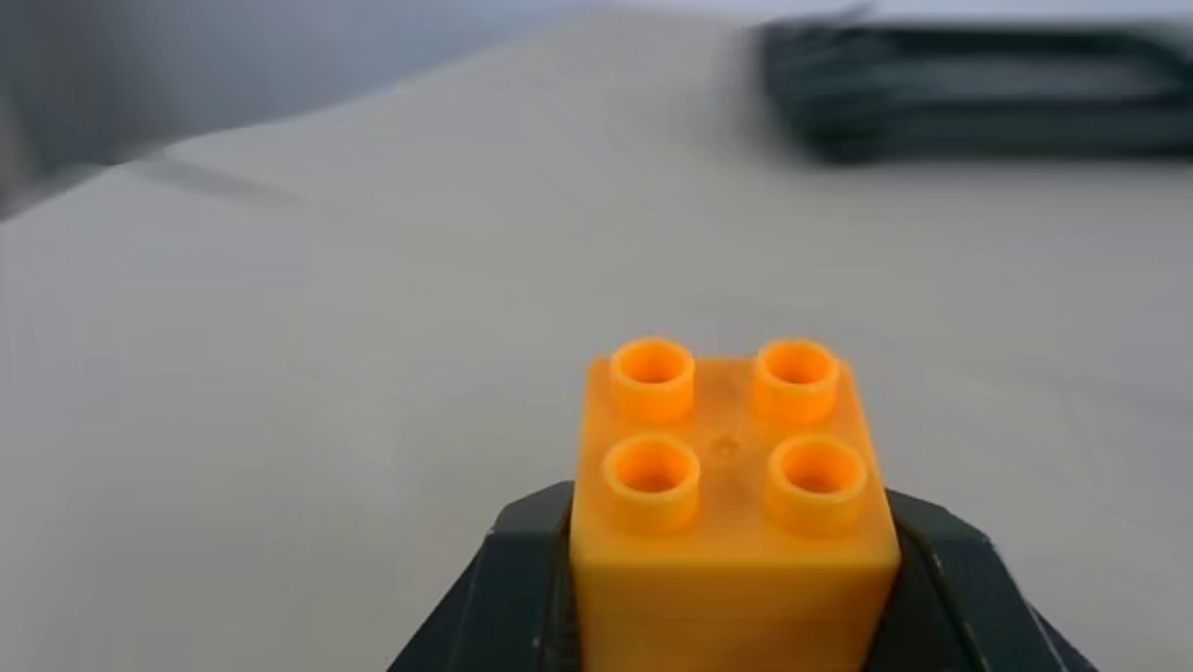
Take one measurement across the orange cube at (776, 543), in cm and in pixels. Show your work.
Physical size ≈ 3.1 cm
Opposite edges: (571, 543), (897, 543)
Size in pixels = 897 - 571 = 326 px
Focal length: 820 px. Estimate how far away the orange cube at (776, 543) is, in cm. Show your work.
Distance from the camera = focal length · physical size / size in pixels = 820 · 3.1 / 326 = 7.8 cm
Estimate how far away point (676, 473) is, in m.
0.082
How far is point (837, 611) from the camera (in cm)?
8.0
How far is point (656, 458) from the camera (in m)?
0.082
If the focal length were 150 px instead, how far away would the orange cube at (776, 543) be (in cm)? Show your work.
Distance from the camera = focal length · physical size / size in pixels = 150 · 3.1 / 326 = 1.4 cm
